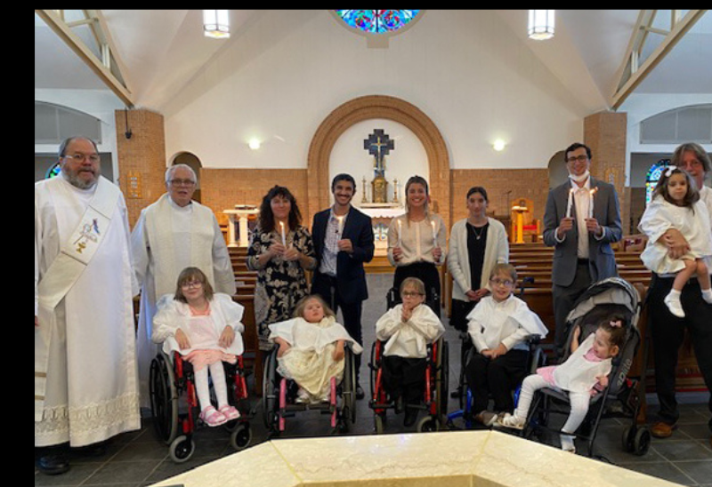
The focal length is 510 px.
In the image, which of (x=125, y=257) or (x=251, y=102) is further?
(x=251, y=102)

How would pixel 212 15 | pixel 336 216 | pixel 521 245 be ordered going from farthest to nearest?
1. pixel 212 15
2. pixel 521 245
3. pixel 336 216

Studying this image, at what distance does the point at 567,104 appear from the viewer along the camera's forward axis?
12.0 metres

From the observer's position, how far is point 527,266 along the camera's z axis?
581cm

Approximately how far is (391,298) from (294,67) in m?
9.94

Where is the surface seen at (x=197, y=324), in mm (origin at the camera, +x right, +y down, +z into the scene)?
(-937, 483, 3047)

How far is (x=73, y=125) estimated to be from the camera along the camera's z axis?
43.3ft

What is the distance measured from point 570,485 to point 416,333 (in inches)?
72.3

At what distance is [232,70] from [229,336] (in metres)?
10.5

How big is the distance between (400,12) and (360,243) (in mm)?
10429

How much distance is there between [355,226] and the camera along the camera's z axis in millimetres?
3540

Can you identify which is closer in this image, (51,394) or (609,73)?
(51,394)

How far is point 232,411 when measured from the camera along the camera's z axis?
281cm

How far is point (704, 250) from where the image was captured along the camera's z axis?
8.61ft

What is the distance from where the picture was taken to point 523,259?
6.76 m

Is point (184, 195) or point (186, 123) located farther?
point (186, 123)

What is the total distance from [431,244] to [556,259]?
850 millimetres

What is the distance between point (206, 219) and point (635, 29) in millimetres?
9153

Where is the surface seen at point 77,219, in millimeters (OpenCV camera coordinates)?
(-1526, -132, 2894)

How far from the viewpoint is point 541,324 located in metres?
3.00

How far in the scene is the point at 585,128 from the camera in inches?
470

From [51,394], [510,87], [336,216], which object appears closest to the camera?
[51,394]

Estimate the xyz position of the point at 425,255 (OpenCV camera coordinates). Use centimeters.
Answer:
(49, 9, 356)
